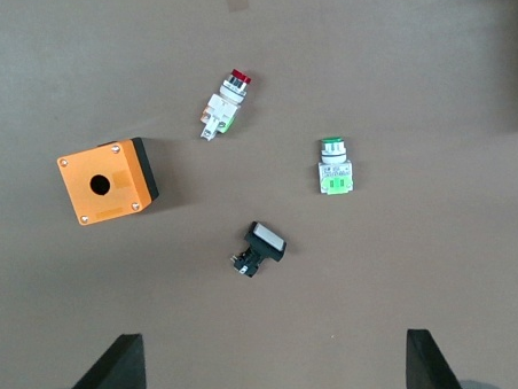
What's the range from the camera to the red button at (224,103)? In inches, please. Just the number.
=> 19.2
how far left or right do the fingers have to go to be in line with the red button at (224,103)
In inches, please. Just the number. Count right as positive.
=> -3.2
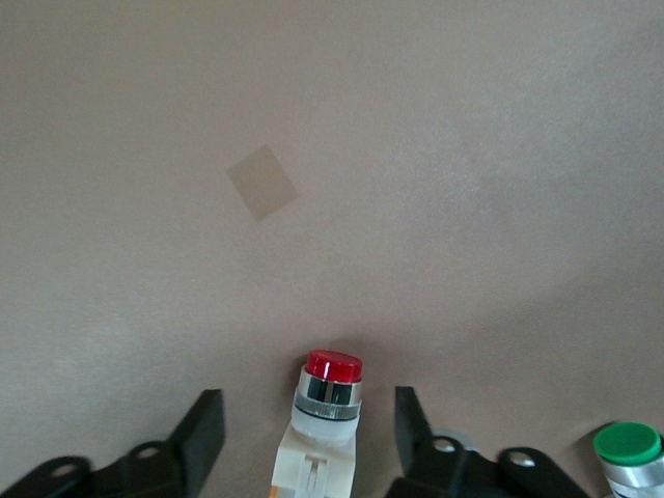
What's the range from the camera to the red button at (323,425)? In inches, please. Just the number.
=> 6.1
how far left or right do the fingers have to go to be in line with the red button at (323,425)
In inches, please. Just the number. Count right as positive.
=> +0.2
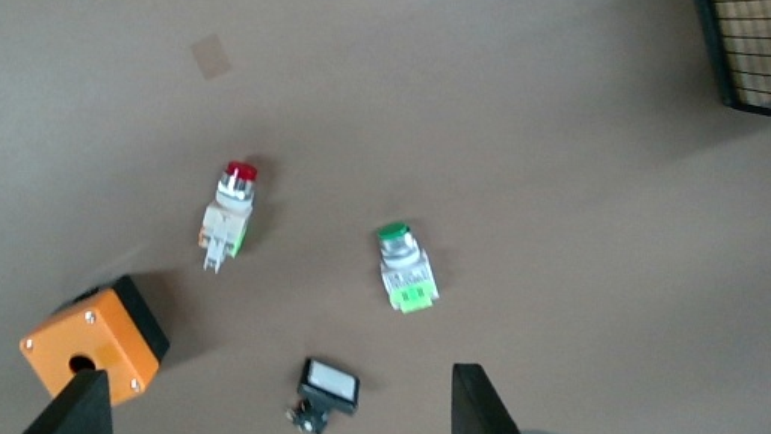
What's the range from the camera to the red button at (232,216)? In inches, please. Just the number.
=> 17.2
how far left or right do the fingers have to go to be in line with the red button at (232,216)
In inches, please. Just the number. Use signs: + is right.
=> -2.2
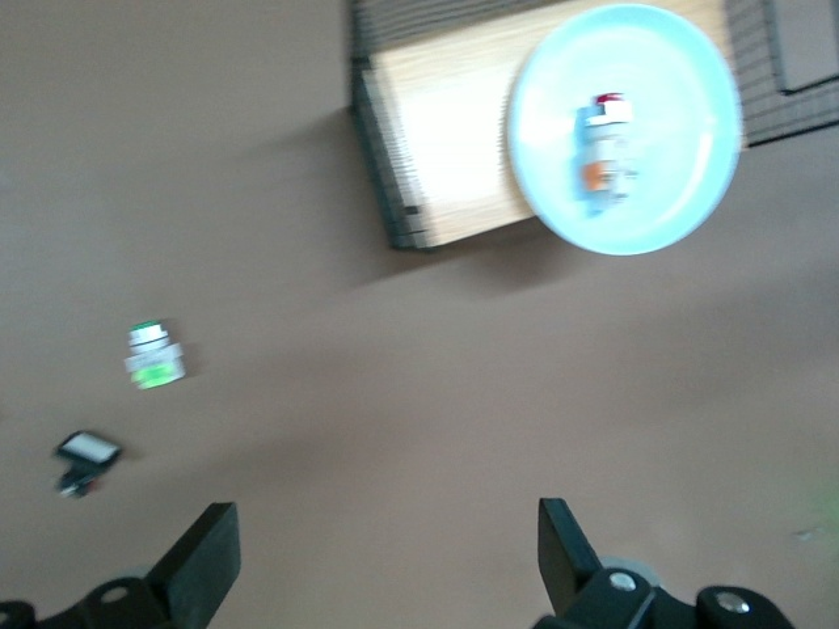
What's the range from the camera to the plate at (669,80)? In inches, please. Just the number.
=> 15.9
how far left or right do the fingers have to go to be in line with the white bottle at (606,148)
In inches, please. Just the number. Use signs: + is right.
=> +5.8
